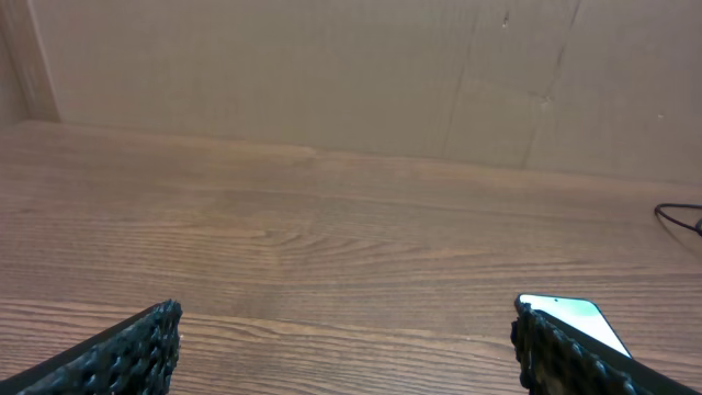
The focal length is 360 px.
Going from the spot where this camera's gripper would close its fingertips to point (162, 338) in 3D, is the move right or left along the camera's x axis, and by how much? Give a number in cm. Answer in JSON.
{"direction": "left", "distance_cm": 4.6}

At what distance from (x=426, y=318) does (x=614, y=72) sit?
518 mm

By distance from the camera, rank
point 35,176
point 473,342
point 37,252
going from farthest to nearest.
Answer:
point 35,176, point 37,252, point 473,342

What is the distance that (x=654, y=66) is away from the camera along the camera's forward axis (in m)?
0.546

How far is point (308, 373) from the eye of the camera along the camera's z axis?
0.850 ft

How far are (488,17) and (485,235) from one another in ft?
1.066

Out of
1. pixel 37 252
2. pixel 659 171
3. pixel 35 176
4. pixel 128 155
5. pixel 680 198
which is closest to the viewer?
pixel 37 252

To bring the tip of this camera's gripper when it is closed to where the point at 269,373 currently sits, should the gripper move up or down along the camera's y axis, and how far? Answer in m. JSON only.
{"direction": "down", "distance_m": 0.093}

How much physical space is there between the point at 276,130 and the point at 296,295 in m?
0.362

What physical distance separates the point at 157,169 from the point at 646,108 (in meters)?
0.770

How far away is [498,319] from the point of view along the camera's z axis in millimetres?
318

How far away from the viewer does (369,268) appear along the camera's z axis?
0.364 m

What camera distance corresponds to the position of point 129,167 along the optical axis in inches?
19.84

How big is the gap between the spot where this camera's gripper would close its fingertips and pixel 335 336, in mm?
210

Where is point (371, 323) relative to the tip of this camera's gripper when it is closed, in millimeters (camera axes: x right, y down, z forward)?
(18, 73, 208)

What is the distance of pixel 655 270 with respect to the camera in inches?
15.89

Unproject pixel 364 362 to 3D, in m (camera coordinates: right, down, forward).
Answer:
(0.010, 0.125, 0.271)

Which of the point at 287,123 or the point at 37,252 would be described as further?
the point at 287,123

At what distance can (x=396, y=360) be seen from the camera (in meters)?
0.275

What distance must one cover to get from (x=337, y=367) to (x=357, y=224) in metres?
0.190

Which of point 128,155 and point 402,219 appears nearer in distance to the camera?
point 402,219

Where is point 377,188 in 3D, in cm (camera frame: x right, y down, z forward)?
(3.7, -1.4, 51.2)

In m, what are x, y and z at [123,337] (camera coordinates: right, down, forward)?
(-0.047, 0.029, 0.073)

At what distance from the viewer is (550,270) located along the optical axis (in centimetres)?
38.6

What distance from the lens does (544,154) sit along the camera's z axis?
619 millimetres

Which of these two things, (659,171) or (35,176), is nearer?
(35,176)

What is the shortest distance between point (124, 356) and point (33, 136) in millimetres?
683
